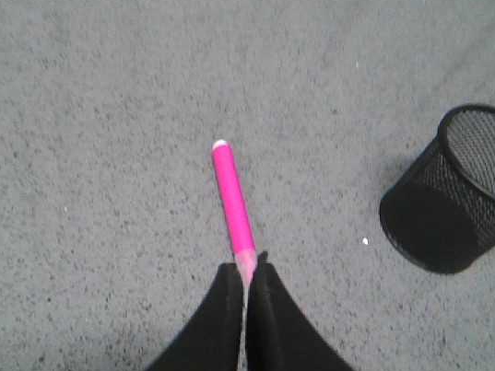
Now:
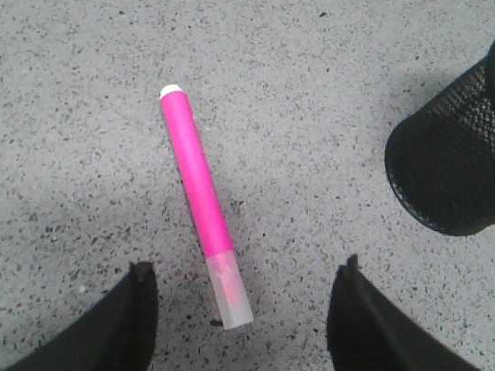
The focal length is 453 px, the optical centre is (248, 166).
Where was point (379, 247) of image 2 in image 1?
[372, 271]
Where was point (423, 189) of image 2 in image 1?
[406, 228]
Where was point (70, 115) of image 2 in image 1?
[150, 154]
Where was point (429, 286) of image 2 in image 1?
[413, 306]
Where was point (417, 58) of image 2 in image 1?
[407, 146]
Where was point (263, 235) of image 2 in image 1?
[279, 248]
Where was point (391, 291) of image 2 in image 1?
[380, 304]
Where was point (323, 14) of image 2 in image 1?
[334, 111]
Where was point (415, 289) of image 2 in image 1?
[401, 307]
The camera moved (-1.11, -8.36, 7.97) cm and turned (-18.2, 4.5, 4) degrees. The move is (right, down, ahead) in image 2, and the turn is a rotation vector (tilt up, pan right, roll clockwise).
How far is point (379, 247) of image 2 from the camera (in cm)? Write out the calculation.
Match in image 1: (372, 271)
Lens distortion: small
Without the rotation = (372, 271) rotated by (18.2, -4.5, -4) degrees = (334, 117)
Shift in y = 117 - 247 = -130 px
Pixels from centre = 117 - 166 = -49 px
Depth = (focal length * move down - pixels from centre * move ahead) / shift = (453 * (-8.36) - (-49) * 7.97) / (-130) = (-3787.08 - (-390.53)) / (-130) = -3396.55 / (-130) = 26.1 cm
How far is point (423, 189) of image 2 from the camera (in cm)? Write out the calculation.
Match in image 1: (406, 228)
Lens distortion: small
Without the rotation = (406, 228) rotated by (18.2, -4.5, -4) degrees = (367, 73)
Shift in y = 73 - 189 = -116 px
Pixels from centre = 73 - 166 = -93 px
Depth = (focal length * move down - pixels from centre * move ahead) / shift = (453 * (-8.36) - (-93) * 7.97) / (-116) = (-3787.08 - (-741.21)) / (-116) = -3045.87 / (-116) = 26.3 cm
